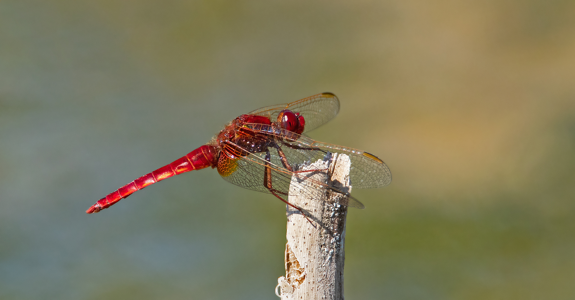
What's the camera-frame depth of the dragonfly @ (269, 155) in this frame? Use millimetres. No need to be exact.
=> 63
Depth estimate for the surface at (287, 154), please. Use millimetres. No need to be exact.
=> 62
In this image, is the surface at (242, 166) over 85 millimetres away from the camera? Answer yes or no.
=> no
